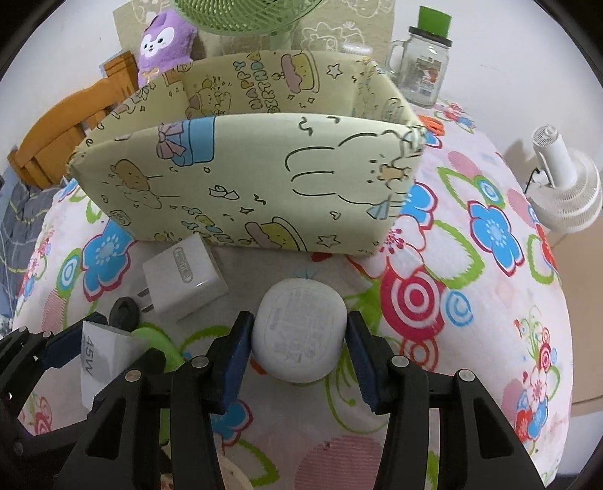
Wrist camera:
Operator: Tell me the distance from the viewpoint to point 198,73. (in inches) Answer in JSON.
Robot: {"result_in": 6.6}
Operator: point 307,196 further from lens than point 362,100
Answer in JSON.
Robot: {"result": false}
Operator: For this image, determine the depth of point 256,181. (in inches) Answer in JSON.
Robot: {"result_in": 3.9}
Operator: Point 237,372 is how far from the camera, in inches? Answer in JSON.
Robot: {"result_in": 3.2}
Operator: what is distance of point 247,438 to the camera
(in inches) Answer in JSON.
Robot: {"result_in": 3.8}
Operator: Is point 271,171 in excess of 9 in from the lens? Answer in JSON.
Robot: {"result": false}
